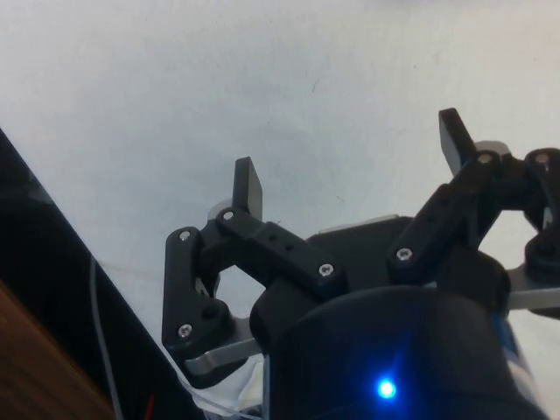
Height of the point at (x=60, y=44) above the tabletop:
0.0 centimetres
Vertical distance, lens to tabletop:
40.1 centimetres
